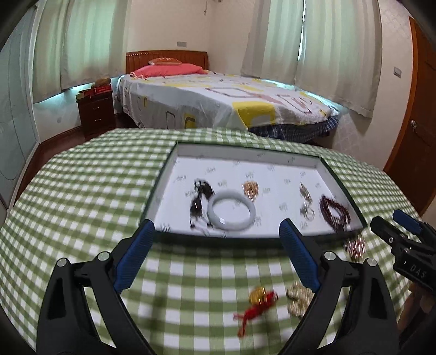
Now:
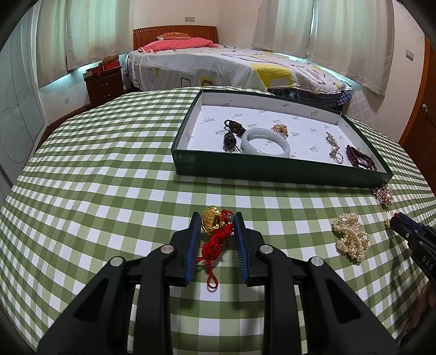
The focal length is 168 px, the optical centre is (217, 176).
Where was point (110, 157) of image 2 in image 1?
[91, 215]
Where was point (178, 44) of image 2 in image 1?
[168, 70]
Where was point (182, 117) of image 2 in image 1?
[157, 174]
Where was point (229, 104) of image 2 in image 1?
[203, 156]
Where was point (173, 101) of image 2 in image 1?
[151, 150]
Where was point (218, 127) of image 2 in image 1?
[188, 187]
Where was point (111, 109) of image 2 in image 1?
[95, 152]
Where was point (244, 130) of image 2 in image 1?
[213, 193]
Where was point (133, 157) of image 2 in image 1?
[110, 218]
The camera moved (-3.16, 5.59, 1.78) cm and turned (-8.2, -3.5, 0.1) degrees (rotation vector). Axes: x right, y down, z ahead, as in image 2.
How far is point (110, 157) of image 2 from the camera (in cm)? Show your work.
In image 1: (91, 215)
Lens distortion: too large to triangulate
Estimated depth ≈ 20.0 cm
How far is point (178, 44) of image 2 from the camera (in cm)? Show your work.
In image 1: (168, 70)
Lens distortion: too large to triangulate
Estimated depth ≈ 147.4 cm
